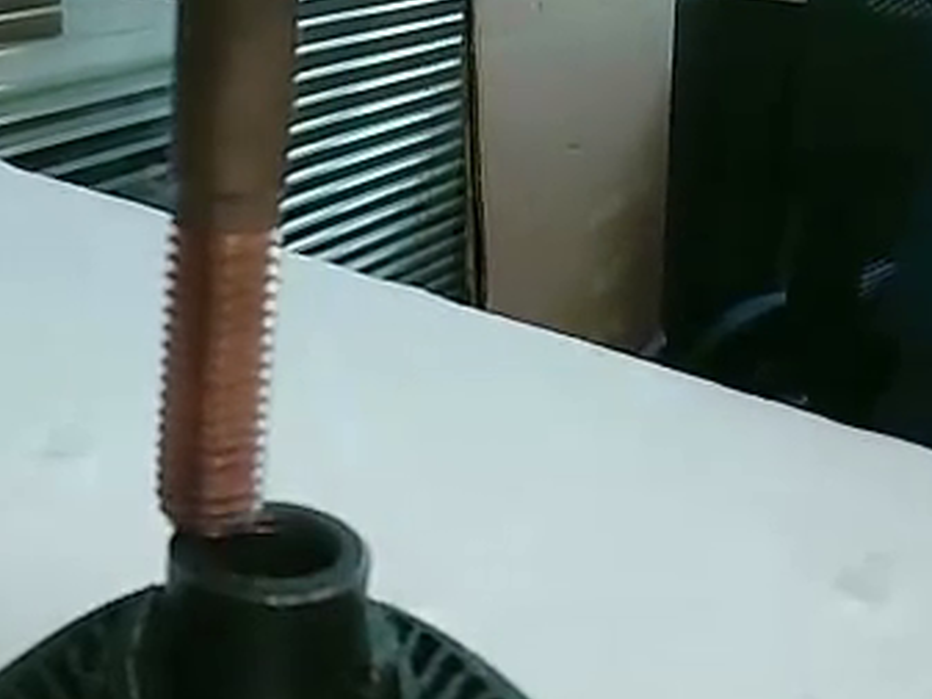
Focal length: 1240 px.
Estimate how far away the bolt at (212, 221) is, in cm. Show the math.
Physical span ~ 1.0 cm
Opposite edges: (174, 219), (276, 226)
Span in the image = sqrt((276 - 174)**2 + (226 - 219)**2) = 102 px
Depth = focal length * physical span / span in the image = 1240 * 1.0 / 102 = 12.2 cm
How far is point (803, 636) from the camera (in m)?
0.359
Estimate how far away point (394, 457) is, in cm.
43.8
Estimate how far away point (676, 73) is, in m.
1.709
